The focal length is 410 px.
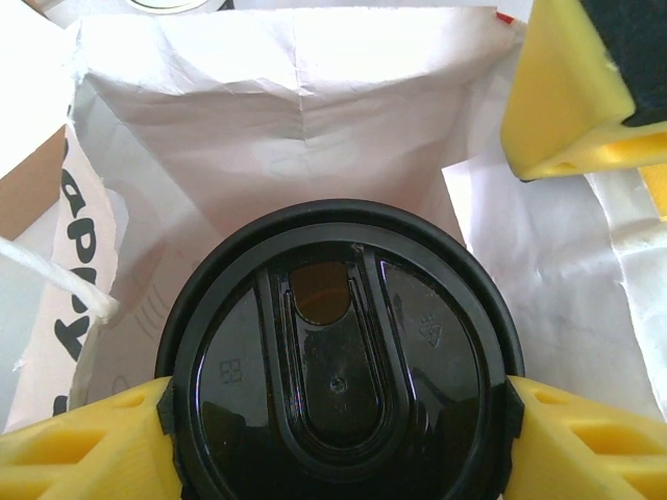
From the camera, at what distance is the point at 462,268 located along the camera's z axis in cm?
9.6

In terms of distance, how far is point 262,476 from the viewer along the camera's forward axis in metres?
0.082

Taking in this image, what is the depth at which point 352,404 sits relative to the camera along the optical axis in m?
0.088

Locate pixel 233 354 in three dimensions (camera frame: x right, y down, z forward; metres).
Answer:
(-0.022, 0.023, 0.089)

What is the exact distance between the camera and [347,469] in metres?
0.082

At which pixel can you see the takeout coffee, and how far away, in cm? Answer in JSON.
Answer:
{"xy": [334, 314], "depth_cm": 9.3}

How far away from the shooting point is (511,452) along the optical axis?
0.270 feet

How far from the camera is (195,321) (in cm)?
9.0

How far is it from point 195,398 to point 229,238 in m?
0.036

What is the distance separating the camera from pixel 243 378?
8.7 centimetres

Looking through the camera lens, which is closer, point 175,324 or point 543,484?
point 543,484

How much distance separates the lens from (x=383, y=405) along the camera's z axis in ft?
0.287

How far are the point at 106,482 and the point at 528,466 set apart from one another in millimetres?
71

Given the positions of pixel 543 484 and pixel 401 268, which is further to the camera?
pixel 401 268

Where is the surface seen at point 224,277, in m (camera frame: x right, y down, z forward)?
(-0.024, 0.006, 0.092)

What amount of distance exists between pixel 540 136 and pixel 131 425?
96 millimetres

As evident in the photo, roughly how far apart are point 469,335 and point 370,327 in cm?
2.2

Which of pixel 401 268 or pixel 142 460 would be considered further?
pixel 401 268
